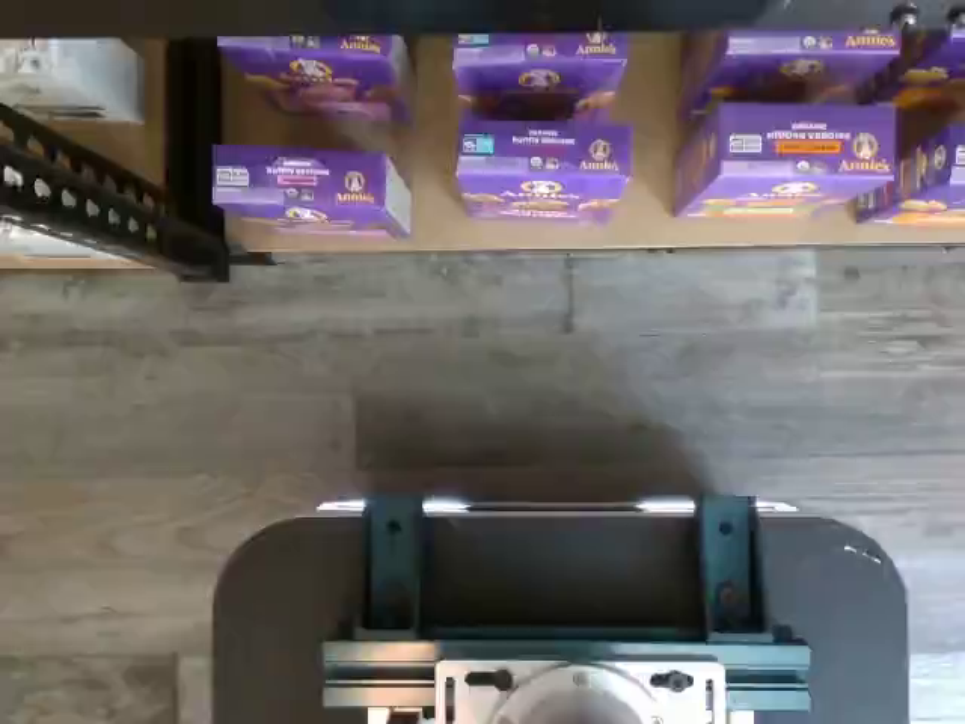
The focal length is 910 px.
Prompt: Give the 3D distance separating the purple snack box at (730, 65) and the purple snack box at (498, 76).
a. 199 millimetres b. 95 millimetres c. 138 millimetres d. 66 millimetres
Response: a

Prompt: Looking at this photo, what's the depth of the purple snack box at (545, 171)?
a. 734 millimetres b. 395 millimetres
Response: a

